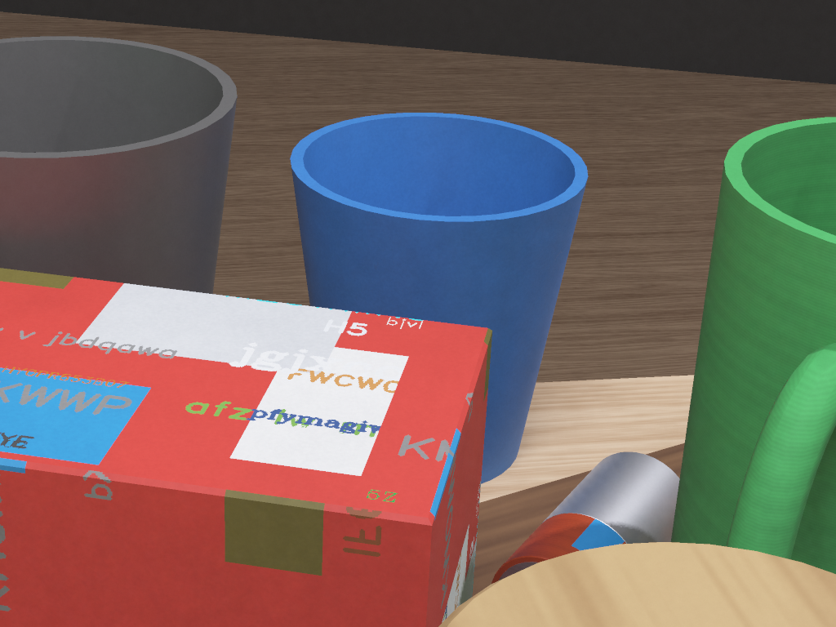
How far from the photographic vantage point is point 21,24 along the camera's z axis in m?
3.303

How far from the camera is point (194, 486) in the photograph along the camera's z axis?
0.820ft

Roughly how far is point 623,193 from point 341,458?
7.913 feet

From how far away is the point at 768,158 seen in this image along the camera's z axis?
30.9 cm

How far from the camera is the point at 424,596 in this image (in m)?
0.250

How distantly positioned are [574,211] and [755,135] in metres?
0.076

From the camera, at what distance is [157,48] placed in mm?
378

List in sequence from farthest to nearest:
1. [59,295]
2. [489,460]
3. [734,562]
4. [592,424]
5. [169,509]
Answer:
[592,424] > [489,460] > [59,295] > [169,509] > [734,562]

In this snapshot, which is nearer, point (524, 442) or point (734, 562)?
point (734, 562)

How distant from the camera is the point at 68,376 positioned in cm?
27.8

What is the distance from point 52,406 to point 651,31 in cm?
304.0

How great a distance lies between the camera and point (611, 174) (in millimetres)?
2712

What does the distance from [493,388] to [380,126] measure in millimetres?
76

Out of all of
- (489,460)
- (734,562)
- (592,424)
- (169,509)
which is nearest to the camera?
(734,562)

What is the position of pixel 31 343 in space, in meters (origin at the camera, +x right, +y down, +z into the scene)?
(-0.069, 0.005, 0.289)

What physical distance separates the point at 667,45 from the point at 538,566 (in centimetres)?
310.2

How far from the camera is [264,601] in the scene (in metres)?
0.256

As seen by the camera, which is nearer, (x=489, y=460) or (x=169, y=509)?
(x=169, y=509)

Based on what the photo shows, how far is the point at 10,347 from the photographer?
0.941ft

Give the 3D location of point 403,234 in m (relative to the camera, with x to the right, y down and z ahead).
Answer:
(-0.003, -0.017, 0.358)

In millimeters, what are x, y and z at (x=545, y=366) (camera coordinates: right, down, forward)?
(164, 69, 2091)

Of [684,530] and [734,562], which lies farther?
[684,530]
